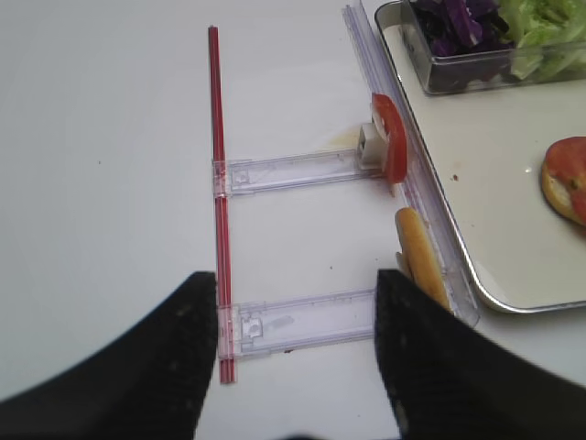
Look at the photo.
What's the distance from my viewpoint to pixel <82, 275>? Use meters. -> Roughly 0.363 meters.
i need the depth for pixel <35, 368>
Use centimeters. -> 32.4 centimeters.
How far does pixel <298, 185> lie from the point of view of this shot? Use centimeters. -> Roughly 40.4 centimeters from the viewpoint.
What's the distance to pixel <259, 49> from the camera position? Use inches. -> 20.1 inches from the camera.
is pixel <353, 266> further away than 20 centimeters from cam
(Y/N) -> Y.
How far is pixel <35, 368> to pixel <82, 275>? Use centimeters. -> 7.4 centimeters or so.
